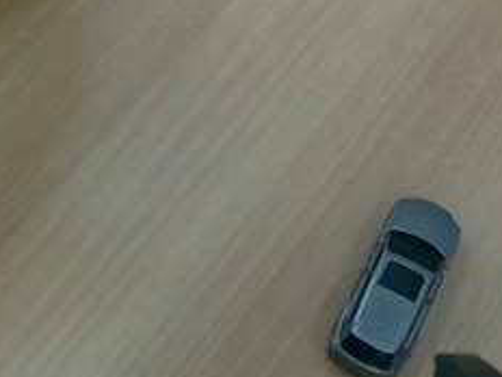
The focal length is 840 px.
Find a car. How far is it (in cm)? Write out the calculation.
Pixel: (379, 323)
Edges: (354, 375), (438, 204)
Size in pixels = sqrt((438 - 354)^2 + (375 - 204)^2) = 191 px
Real size ≈ 6.7 cm
Distance from the camera = focal length * real size / size in pixels = 840 * 6.7 / 191 = 29.5 cm
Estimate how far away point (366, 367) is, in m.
0.27
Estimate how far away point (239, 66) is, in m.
0.34
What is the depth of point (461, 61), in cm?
34.4
